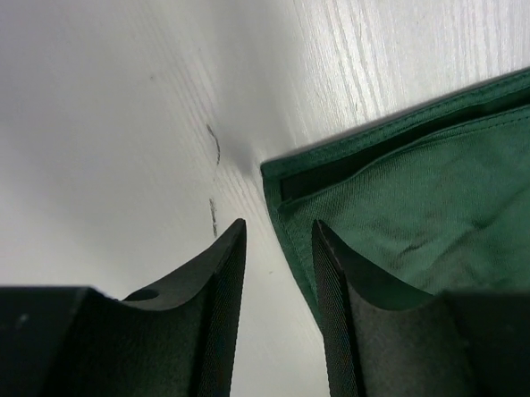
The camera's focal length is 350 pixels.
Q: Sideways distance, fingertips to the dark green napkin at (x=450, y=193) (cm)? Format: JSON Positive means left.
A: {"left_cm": -8.7}
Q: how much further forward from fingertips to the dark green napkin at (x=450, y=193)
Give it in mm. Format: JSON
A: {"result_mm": 28}
